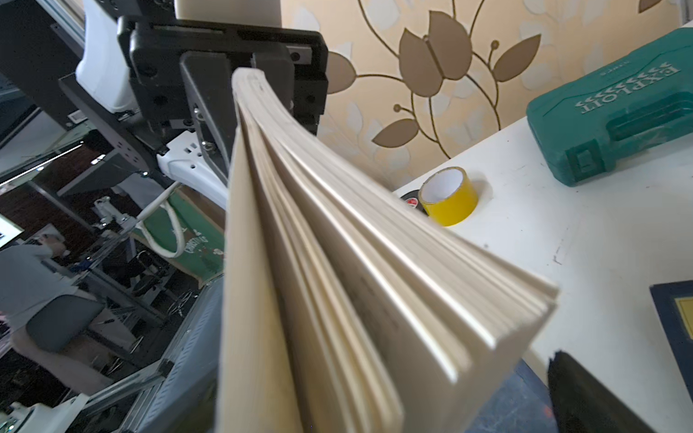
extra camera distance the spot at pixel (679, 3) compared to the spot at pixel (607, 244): 194 millimetres
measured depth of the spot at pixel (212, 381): 86 millimetres
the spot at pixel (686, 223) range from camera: 269 millimetres
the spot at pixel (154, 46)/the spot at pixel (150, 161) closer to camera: the spot at pixel (154, 46)
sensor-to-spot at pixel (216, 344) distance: 722 millimetres
